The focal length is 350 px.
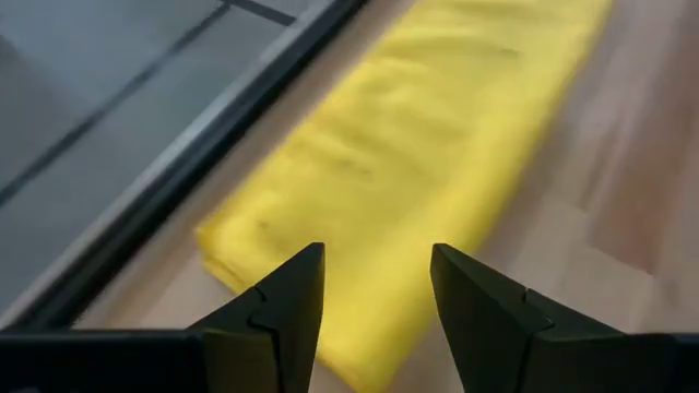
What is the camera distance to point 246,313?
0.061 metres

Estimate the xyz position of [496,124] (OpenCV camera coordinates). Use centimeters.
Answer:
(8.5, -4.4, 20.8)

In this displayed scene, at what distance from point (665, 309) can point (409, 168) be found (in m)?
0.160

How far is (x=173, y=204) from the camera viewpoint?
23.9cm

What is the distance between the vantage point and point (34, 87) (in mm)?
1625

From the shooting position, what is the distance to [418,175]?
201mm

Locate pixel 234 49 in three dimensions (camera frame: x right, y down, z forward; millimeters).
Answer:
(-545, -695, 1626)

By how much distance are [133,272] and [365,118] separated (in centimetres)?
17.8

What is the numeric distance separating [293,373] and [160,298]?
0.185 metres

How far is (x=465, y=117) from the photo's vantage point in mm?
214

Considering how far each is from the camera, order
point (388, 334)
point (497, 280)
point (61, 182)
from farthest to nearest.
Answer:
1. point (61, 182)
2. point (388, 334)
3. point (497, 280)

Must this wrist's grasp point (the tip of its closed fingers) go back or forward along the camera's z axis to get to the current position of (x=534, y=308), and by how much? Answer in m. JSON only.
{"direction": "back", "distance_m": 0.044}

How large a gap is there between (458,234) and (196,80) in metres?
1.654

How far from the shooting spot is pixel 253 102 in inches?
10.54

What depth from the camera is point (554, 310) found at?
0.212 feet

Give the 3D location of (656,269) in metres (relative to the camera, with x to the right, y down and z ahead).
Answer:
(0.176, 0.040, 0.202)

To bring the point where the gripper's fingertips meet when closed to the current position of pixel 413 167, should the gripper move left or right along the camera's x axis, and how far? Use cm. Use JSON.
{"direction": "right", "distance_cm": 2.5}

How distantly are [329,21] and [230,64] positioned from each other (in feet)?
4.766

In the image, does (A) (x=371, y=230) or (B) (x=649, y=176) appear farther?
(B) (x=649, y=176)

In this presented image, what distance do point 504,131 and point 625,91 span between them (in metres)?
0.133

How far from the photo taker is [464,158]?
201 mm

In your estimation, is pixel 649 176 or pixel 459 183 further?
pixel 649 176

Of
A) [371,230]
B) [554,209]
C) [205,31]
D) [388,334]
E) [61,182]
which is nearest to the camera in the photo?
[388,334]

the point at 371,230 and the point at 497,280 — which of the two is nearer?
the point at 497,280

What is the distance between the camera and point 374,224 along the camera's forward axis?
7.56 inches

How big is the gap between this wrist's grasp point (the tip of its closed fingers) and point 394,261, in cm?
7.2

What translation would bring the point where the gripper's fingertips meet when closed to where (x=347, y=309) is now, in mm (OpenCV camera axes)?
(-12, 34, 61)
